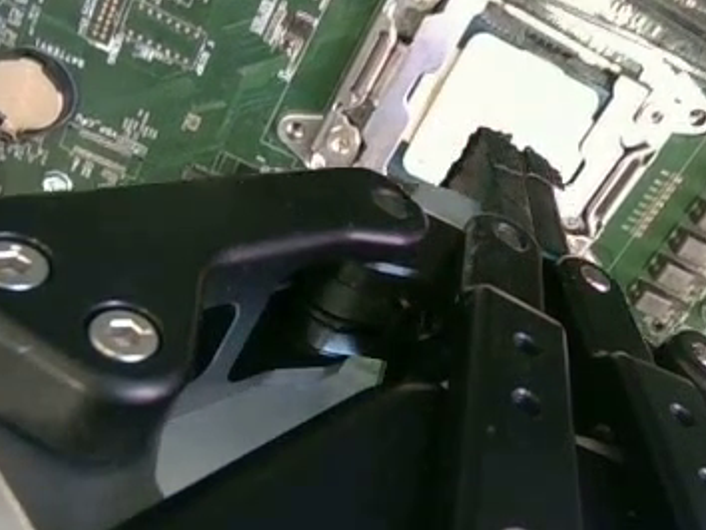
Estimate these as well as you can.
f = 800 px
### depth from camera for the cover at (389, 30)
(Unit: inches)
7.7

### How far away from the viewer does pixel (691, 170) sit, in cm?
21.2

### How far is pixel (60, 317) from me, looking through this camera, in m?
0.071

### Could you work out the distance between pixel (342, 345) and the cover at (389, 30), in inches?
4.4

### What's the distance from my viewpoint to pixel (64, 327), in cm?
7.0

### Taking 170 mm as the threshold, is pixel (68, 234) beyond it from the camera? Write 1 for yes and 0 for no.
0

